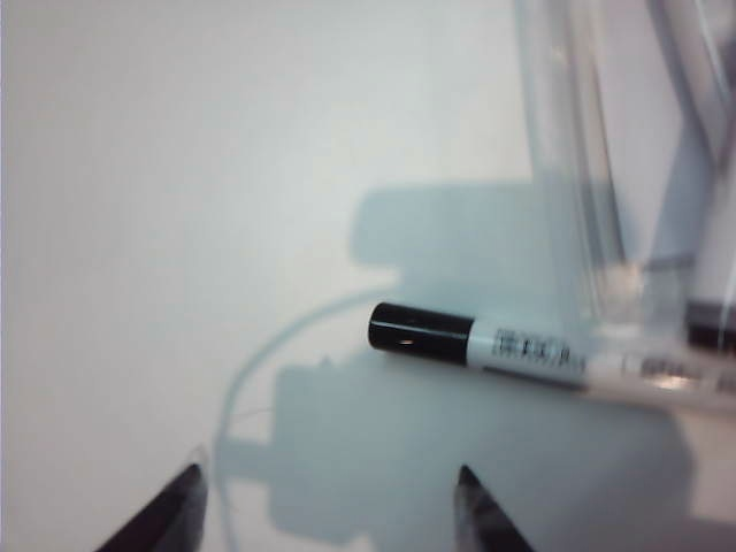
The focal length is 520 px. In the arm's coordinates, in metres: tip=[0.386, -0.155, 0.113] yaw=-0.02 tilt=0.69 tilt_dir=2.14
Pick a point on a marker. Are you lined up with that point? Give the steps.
Marker: at (688, 378)
Going straight down, the gripper lands at: (446, 412)
Offset right in the image ~ 0.065 m
Offset up in the image ~ 0.017 m
Image right, in the arm's axes = (cos(yaw), sin(yaw)) = (cos(-0.02), sin(-0.02)) = (1.000, -0.020)
Image up, in the arm's axes = (-sin(yaw), cos(yaw)) = (0.020, 1.000)
Move = offset right * image right + offset up * image up = 0.065 * (1.000, -0.020) + 0.017 * (0.020, 1.000) = (0.065, 0.016) m
New position = tip + move = (0.386, -0.155) + (0.065, 0.016) = (0.451, -0.139) m
Length of the move = sqrt(0.065**2 + 0.016**2) = 0.067 m
Lined up (within 0.02 m)? 0.067 >= 0.02, so no
